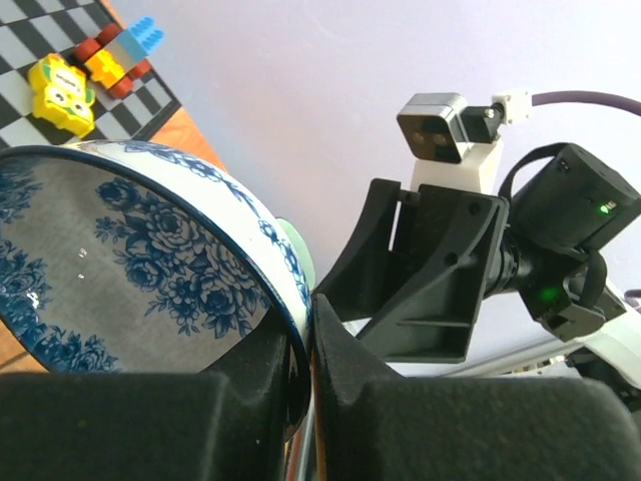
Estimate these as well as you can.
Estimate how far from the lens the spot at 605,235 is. 31.2 cm
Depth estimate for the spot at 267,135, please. 71.3 cm
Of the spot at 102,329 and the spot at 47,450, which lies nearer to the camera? The spot at 47,450
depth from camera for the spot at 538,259 33.6 cm
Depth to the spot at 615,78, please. 63.3 cm
